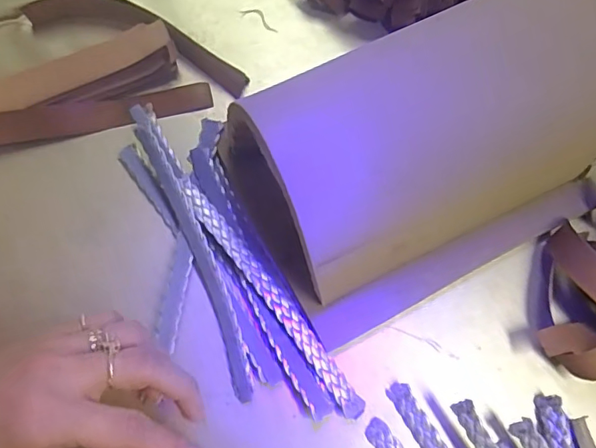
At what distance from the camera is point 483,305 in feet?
1.02

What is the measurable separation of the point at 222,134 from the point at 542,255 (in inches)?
8.67

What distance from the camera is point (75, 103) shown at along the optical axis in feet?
1.08

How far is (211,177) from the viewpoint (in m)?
0.32

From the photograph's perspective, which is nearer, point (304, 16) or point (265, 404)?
point (265, 404)

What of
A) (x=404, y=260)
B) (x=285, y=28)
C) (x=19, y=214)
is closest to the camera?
(x=404, y=260)

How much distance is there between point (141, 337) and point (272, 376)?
0.272ft

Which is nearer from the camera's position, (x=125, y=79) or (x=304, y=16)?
(x=125, y=79)

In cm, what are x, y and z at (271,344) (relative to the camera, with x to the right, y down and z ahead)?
(-1.5, 7.0, 29.3)

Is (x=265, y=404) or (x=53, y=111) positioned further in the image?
(x=53, y=111)

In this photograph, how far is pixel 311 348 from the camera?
0.29 metres

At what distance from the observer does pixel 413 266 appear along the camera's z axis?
11.99 inches

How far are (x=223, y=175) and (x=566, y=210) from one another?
0.721ft

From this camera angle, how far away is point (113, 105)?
0.34 meters

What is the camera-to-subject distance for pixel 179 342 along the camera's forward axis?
0.29 meters

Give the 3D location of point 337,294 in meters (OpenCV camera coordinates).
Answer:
(0.023, 0.041, 0.292)

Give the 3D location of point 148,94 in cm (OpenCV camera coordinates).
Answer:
(-10.1, -8.7, 34.1)

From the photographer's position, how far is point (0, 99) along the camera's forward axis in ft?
1.05

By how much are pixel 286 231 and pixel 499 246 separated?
0.13 meters

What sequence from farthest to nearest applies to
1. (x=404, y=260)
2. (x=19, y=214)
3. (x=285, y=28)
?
(x=285, y=28) → (x=19, y=214) → (x=404, y=260)

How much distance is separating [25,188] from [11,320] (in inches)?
3.39

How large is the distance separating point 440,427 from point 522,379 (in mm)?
59

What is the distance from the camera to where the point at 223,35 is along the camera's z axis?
1.159 feet
